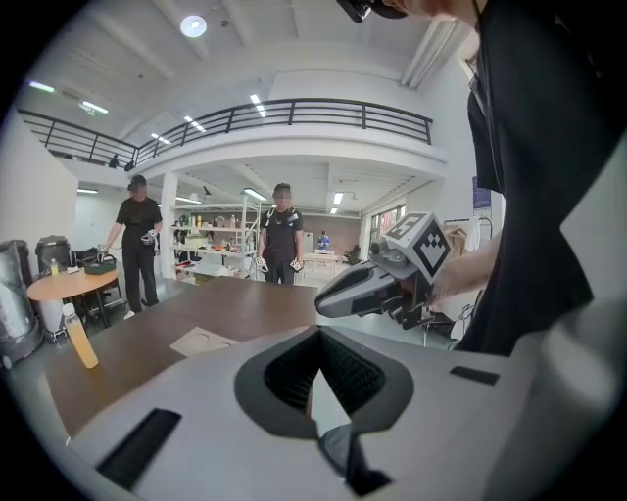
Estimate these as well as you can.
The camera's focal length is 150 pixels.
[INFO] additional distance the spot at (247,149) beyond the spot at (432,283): 6 ft.
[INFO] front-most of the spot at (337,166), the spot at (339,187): The spot at (337,166).
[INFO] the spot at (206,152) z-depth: 7 ft.
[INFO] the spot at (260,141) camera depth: 7 ft.
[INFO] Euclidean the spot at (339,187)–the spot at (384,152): 7 ft.
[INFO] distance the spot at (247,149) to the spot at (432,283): 9 ft.
